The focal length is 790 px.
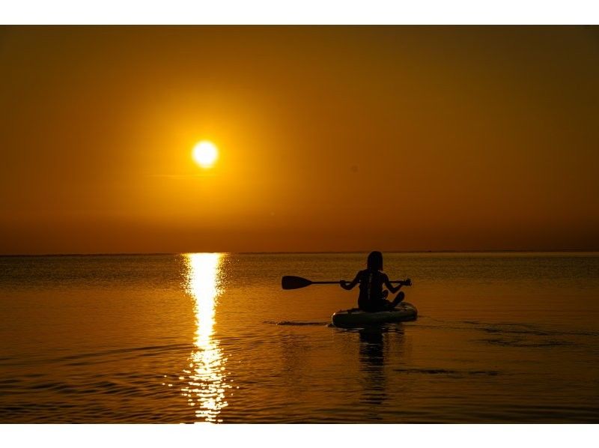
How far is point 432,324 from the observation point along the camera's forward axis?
2327cm

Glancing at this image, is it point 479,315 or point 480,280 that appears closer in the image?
point 479,315

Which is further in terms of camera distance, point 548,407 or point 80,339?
point 80,339

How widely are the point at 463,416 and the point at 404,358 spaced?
211 inches

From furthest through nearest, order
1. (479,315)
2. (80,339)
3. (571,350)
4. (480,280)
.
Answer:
1. (480,280)
2. (479,315)
3. (80,339)
4. (571,350)

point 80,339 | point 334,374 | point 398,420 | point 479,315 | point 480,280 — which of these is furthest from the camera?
point 480,280

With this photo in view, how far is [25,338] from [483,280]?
42194 millimetres

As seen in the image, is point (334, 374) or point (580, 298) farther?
point (580, 298)

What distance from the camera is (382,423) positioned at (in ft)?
34.9

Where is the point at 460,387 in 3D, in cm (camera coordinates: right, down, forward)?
(263, 267, 1288)

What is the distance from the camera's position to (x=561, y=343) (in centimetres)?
1856

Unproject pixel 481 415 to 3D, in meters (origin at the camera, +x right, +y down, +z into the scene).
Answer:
(2.55, 2.67, 11.03)

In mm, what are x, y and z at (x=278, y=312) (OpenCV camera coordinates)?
(-762, 3257, 29250)

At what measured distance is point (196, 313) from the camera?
95.9 ft

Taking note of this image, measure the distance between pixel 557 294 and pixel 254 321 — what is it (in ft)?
63.0

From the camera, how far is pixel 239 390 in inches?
504

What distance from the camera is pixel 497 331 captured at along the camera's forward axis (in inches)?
845

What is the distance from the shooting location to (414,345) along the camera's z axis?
18.3m

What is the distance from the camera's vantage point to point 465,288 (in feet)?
151

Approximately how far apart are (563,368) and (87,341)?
457 inches

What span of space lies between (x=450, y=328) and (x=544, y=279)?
3958 cm

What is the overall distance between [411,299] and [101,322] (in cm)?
1580

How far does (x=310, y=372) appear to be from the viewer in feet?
48.0
